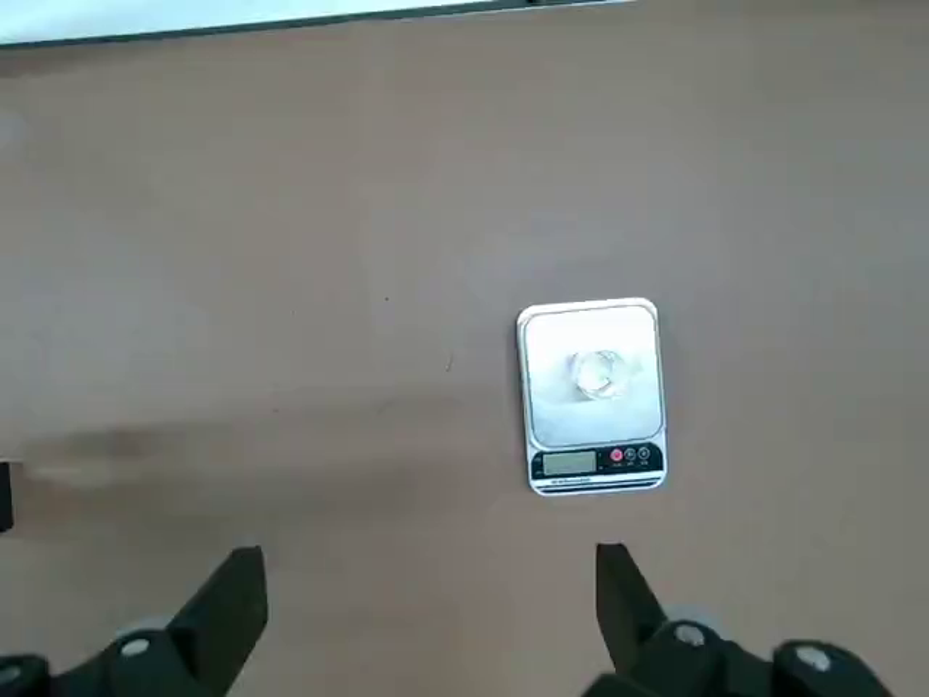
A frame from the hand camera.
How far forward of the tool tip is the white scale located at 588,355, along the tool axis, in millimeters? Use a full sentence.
Projected onto the approach axis, the distance from the fingertips to the white scale located at 588,355 comes to 428 mm.
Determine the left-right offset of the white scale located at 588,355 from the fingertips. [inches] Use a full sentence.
The left-right offset of the white scale located at 588,355 with respect to the end effector is 5.2 in to the right.
